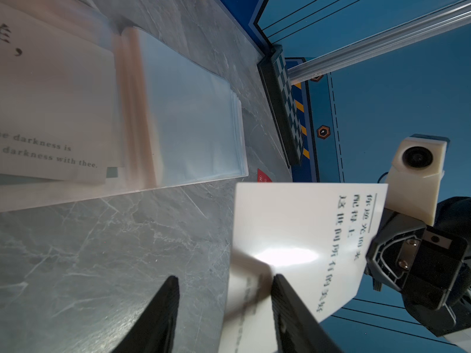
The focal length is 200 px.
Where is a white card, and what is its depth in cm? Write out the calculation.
Location: (34, 78)
Edge pixels: (24, 175), (35, 19)
Size in pixels = √((35 - 24)² + (175 - 19)²) = 156 px
True size ≈ 9.7 cm
Distance = focal length · true size / size in pixels = 200 · 9.7 / 156 = 12.4 cm
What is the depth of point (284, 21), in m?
0.505
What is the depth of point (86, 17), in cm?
15.9
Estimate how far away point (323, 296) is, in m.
0.133
